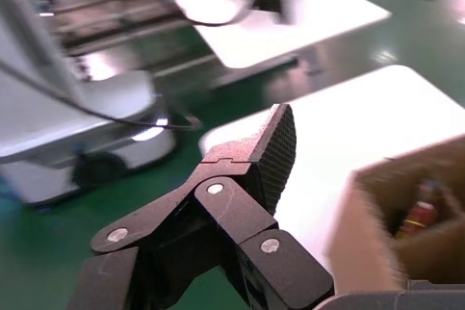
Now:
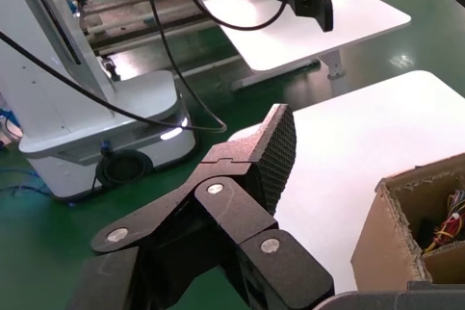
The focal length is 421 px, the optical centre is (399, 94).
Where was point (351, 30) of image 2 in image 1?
[328, 26]
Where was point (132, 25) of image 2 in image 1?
[104, 24]
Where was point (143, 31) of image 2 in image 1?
[116, 30]
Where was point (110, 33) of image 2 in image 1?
[81, 33]
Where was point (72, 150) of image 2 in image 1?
[44, 154]
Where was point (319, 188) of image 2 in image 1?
[296, 184]
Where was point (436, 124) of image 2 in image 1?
[414, 118]
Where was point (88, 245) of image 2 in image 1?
[62, 250]
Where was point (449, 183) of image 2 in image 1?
[420, 174]
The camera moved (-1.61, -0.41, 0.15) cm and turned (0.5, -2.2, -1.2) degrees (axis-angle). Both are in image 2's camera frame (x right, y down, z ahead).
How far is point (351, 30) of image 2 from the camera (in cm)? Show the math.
Match in image 1: (328, 26)
Lens distortion: small
Without the rotation = (328, 26) rotated by (-0.5, 2.2, 1.2) degrees = (346, 29)
Shift in x = 346 - 351 = -5 px, too small to triangulate
Depth by eye ≈ 151.7 cm
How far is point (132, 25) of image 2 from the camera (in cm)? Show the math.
Match in image 1: (104, 24)
Lens distortion: small
Without the rotation = (104, 24) rotated by (-0.5, 2.2, 1.2) degrees = (129, 24)
Shift in x = 129 - 132 = -3 px, too small to triangulate
Depth by eye ≈ 221.0 cm
